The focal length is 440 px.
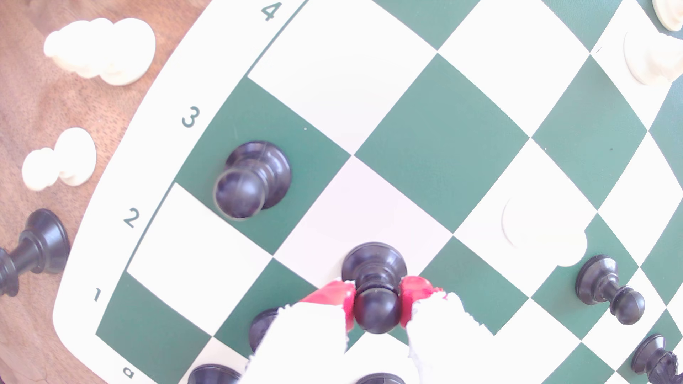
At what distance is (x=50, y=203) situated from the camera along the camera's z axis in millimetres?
117

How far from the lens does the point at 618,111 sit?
11.9 cm

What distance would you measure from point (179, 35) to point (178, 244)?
0.205 ft

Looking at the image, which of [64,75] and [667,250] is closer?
[64,75]

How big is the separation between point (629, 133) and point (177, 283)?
0.157 metres

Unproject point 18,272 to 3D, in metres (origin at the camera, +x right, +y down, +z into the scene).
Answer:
(-0.107, 0.023, 0.093)

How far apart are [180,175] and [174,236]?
0.019 metres

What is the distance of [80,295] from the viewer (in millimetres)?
125

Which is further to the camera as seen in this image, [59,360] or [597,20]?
[59,360]

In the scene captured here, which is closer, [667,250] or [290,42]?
[290,42]

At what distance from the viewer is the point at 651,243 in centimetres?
13.2

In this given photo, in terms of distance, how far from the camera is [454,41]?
112 millimetres

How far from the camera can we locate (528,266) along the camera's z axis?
0.426 ft

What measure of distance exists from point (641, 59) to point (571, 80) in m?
0.031

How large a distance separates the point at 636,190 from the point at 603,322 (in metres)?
0.053

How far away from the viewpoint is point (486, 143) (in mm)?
119

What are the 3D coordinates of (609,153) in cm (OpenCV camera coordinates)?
(8.3, -1.6, 12.2)

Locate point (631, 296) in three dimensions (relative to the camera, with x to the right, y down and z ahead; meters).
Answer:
(0.084, 0.030, 0.107)

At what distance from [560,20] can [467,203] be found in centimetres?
6.6

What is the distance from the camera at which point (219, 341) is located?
13.1 centimetres

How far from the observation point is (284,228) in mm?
122
